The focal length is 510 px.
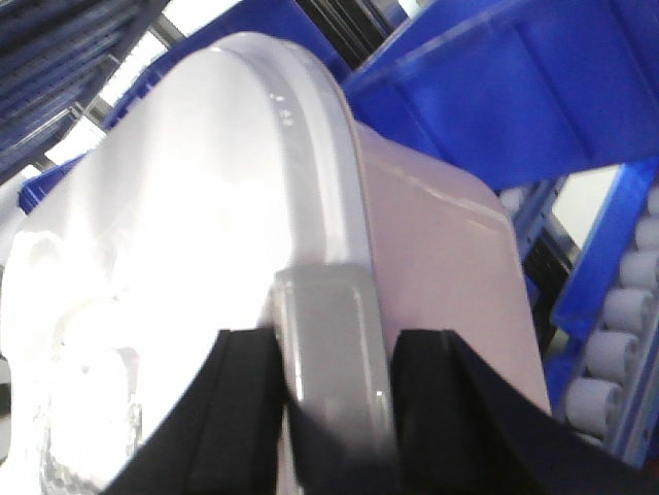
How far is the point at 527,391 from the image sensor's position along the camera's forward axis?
0.23 metres

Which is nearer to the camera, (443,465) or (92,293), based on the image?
(443,465)

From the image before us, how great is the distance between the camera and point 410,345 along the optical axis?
10.6cm

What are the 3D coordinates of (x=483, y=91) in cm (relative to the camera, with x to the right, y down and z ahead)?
(14.6, -13.3, 47.4)

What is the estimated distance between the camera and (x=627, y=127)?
433 millimetres

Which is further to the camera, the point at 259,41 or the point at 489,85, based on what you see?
the point at 489,85

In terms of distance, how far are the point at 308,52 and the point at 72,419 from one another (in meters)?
0.17

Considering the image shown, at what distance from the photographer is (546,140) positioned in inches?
18.92

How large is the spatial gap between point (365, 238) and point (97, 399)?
0.13 metres

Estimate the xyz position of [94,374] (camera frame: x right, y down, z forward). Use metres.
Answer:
(-0.088, 0.054, 0.194)

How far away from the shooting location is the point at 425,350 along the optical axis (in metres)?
0.10

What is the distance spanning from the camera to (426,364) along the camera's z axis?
0.10 meters

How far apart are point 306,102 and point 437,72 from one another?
1.235 feet

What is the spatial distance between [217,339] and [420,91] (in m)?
0.45

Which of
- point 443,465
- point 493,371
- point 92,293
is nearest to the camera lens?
point 443,465

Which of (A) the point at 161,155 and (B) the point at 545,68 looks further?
(B) the point at 545,68

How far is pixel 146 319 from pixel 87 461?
0.07m

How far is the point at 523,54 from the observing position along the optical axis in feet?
1.41

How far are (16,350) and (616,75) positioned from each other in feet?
1.49

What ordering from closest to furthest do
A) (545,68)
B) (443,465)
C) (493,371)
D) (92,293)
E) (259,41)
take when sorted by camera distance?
(443,465), (493,371), (259,41), (92,293), (545,68)

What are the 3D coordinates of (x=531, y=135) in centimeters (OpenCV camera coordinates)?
(19.5, -9.3, 48.4)

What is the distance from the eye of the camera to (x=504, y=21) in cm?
40.9

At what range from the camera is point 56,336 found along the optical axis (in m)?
0.22
